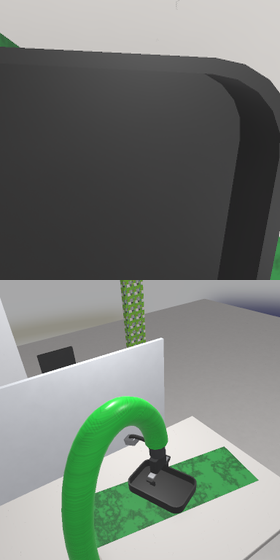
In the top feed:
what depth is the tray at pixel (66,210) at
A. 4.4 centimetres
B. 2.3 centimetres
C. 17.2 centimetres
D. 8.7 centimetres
C
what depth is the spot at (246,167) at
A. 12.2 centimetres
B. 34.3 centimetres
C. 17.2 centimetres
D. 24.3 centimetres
C
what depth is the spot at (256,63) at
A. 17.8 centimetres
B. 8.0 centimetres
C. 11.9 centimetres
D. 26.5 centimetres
A
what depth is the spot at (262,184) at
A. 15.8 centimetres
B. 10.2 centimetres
A
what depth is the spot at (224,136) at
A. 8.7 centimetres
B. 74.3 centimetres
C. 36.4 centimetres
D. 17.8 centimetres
D
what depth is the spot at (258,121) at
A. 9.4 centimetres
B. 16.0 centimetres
B
